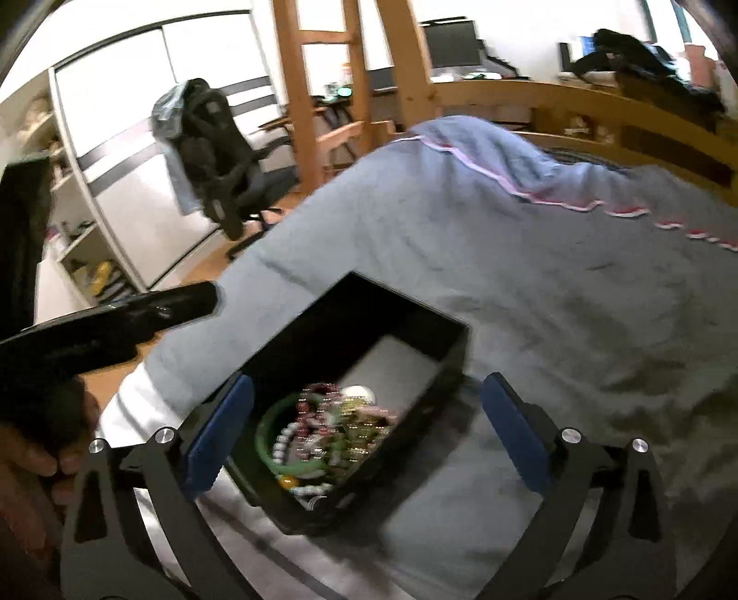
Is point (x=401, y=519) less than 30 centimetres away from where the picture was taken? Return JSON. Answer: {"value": true}
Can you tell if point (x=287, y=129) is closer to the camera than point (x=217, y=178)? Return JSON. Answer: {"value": false}
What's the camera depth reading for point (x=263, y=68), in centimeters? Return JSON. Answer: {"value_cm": 175.4}
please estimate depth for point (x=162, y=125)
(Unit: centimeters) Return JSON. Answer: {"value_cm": 78.2}
